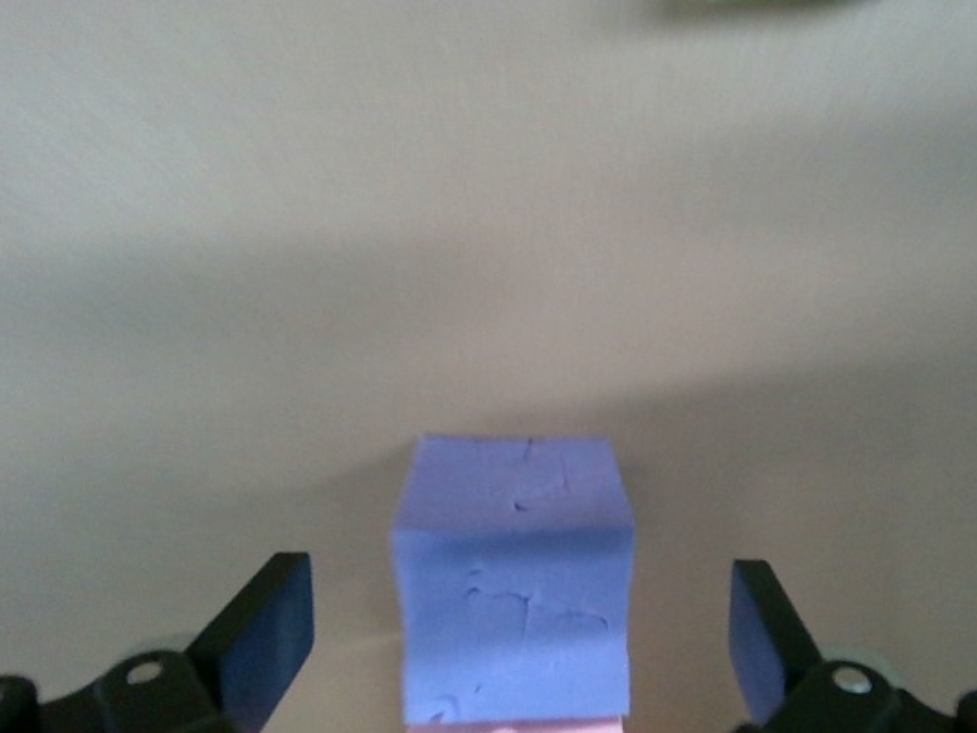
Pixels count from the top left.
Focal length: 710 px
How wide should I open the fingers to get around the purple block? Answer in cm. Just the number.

6

